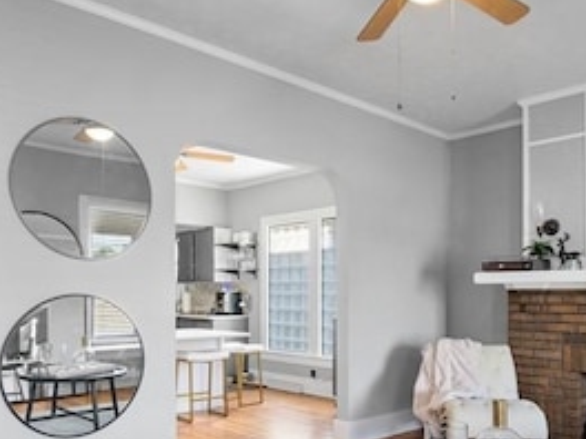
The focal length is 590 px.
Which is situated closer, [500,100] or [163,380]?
[163,380]

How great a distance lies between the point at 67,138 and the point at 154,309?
1.05 meters

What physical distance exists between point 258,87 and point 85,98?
1236mm

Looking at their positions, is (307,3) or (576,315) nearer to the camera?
(307,3)

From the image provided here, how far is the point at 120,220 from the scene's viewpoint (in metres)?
3.42

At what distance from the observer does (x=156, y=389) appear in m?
3.44

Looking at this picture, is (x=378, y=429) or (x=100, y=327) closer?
(x=100, y=327)

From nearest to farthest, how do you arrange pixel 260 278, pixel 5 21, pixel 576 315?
1. pixel 5 21
2. pixel 576 315
3. pixel 260 278

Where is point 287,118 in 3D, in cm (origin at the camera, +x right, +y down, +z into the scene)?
(-2, -69, 437)

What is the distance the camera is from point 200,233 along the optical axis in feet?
26.6

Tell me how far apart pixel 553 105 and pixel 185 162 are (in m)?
3.96

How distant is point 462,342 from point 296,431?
1.68 metres

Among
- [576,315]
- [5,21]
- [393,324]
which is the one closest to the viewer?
[5,21]

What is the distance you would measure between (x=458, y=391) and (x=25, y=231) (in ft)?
9.89

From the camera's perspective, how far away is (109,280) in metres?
3.35

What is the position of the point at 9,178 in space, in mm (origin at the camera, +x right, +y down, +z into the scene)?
(-1398, -178, 3061)

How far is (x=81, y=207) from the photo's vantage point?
3282mm

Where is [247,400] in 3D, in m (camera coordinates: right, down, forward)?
(-0.50, 2.06, 6.43)

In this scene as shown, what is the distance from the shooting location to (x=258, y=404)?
621cm

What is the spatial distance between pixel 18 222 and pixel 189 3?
1.48 m

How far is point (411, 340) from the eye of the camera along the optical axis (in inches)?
203

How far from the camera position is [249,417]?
18.2 ft

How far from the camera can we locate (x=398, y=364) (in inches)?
198
